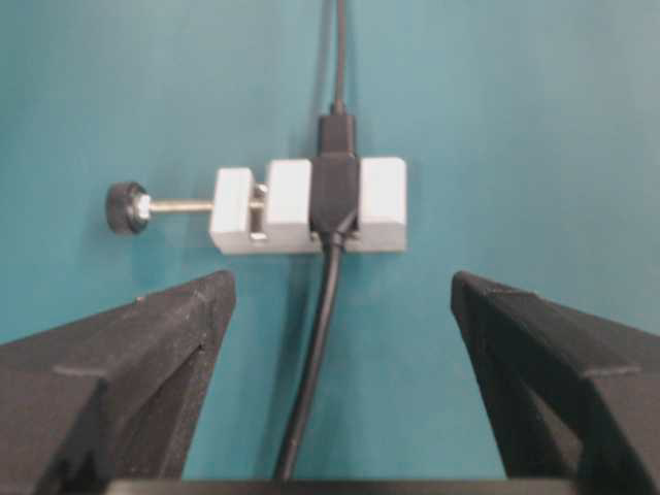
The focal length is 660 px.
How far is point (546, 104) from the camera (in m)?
0.26
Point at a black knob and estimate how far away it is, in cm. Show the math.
Location: (125, 222)
Endpoints: (125, 183), (127, 234)
Span in pixels = √((127 - 125)² + (234 - 183)²) = 51 px
Real span ≈ 1.9 cm
Depth = focal length · real span / span in pixels = 660 · 1.9 / 51 = 24.6 cm
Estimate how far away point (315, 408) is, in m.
0.21
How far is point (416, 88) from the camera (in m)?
0.27
